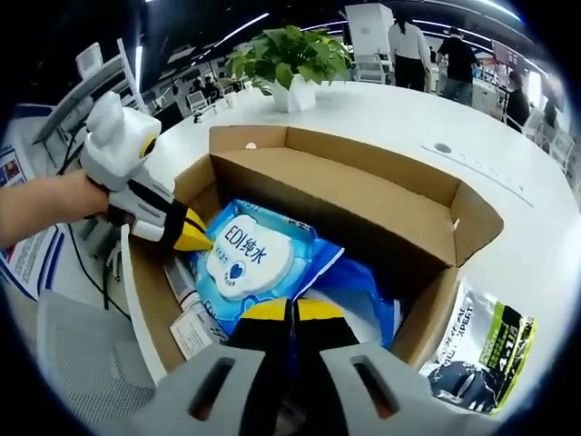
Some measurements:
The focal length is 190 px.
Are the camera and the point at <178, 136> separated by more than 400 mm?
Yes
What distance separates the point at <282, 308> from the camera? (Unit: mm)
93 mm
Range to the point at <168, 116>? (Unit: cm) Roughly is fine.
189 cm
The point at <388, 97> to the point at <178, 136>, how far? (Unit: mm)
998 mm
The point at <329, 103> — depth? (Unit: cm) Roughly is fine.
57 cm
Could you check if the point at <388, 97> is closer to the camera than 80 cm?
Yes
